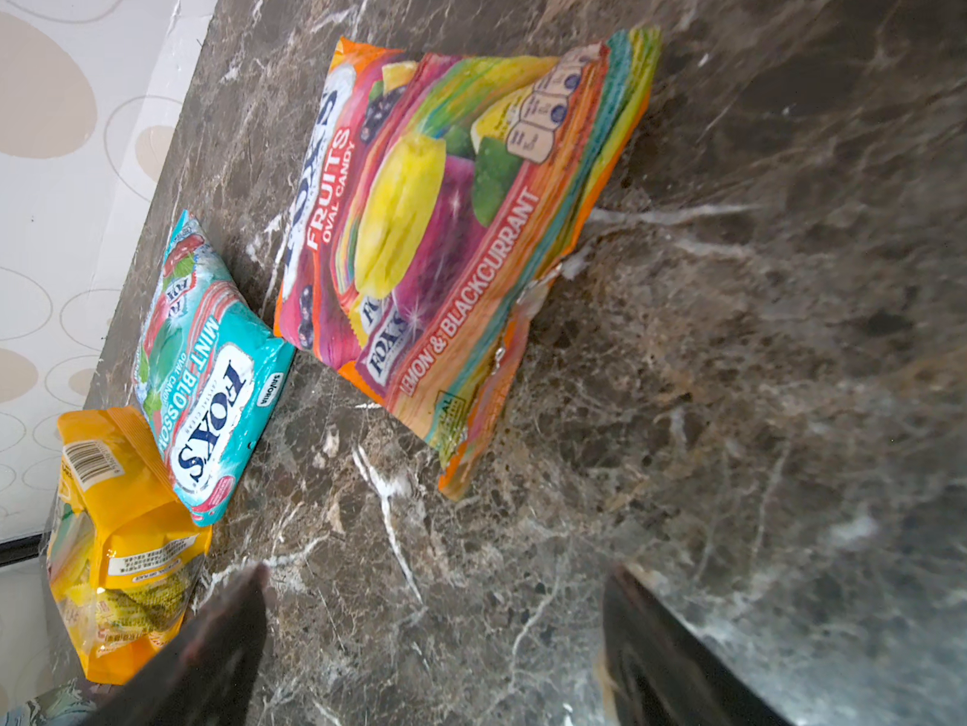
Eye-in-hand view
1. Starting from the centre of the picture, which direction leads away from the yellow mango snack packet @ [129, 546], right or left?
Right
2. Does the yellow mango snack packet @ [129, 546] come after or before the image centre in a right-to-left scan?
After
3. If the image were rotated by two quarter turns, would the teal packet @ [213, 361] sit on the right or left?
Right
4. From which side should air be blown at the teal packet @ [213, 361] to move it toward the photo's middle, right or left?
Left
